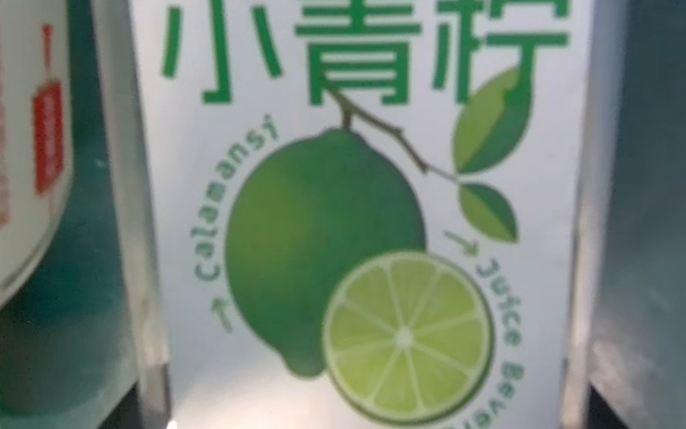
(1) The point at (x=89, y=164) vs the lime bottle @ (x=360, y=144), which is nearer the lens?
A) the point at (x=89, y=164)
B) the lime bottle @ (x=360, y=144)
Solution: B
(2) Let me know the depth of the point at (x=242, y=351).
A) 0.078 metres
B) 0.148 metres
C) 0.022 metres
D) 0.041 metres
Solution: A
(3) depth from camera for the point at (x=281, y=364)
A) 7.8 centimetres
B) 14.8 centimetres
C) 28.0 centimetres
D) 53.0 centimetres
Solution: A
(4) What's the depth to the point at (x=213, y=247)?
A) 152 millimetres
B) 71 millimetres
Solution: B
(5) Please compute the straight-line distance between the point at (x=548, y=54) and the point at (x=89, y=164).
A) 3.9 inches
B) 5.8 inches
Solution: A
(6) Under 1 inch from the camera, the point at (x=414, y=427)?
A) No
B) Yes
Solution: A
